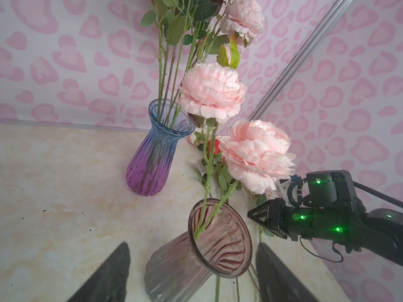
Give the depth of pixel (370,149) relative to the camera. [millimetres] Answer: 597
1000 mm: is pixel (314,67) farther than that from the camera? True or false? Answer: False
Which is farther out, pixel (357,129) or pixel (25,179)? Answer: pixel (357,129)
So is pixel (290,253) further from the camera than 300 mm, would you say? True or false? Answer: True
